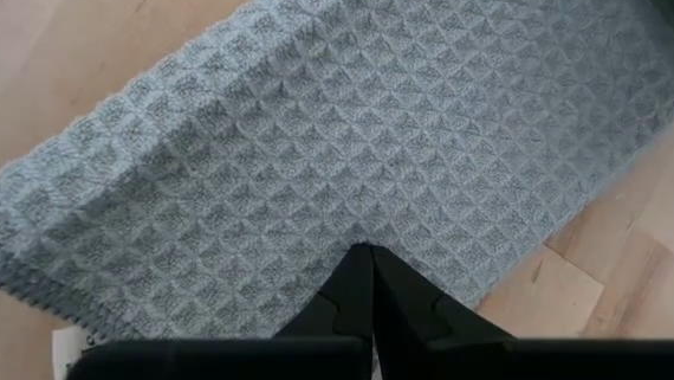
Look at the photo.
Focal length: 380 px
Q1. How far from the camera would you say the spot at (x=297, y=70) is? (in centimetres) Just the number.
A1. 9.9

Q2. The spot at (x=600, y=269) is how far from the camera? (in centimetres) Just the number.
A2. 11.3

Q3. Estimate the distance between the camera and the spot at (x=415, y=2). (in centimetres) Just the number.
A3. 10.8

Q4. How far does the spot at (x=672, y=324) lie from the point of view of this shot? (in centimetres) Just the number.
A4. 12.3

Q5. Please compute the straight-line distance between the spot at (x=393, y=140) and the spot at (x=672, y=324). (in centimetres) Just the number.
A5. 11.1

Q6. Estimate depth: the spot at (x=295, y=101). (in centimetres) Just the number.
A6. 10.0

Q7. How far is it from the spot at (x=600, y=269) over to the spot at (x=247, y=131)? (in centimetres) Just the number.
A7. 10.9

Q8. I want to know how far the spot at (x=297, y=70) is from the spot at (x=295, y=101). (in centimetres) Just the number.
A8. 0.8

